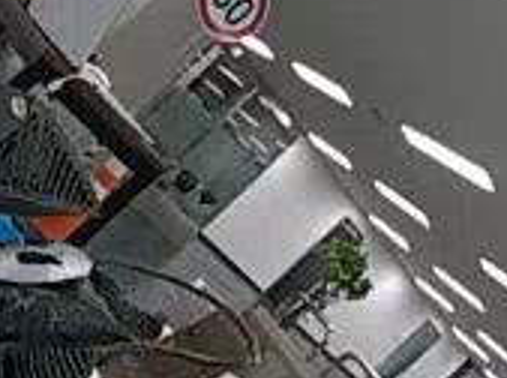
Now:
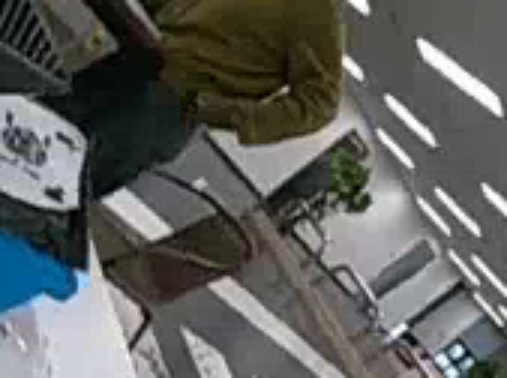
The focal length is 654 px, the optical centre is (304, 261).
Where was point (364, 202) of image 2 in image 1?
[364, 288]
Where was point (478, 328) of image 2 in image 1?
out of view
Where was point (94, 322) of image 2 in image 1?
out of view
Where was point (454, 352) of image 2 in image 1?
out of view
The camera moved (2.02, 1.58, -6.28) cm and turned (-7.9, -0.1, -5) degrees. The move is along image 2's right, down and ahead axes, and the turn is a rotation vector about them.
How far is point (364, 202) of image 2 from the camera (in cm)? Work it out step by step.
Same point in image 1: (364, 288)
Lens distortion: small
Corrected for the turn = (364, 288) rotated by (7.9, 0.1, 5) degrees = (367, 203)
Shift in x = 367 - 364 = 3 px, too small to triangulate
Depth ≈ 736.9 cm
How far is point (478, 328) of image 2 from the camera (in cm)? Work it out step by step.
Same point in image 1: out of view, so can't triangulate
Depth ≈ 767.1 cm
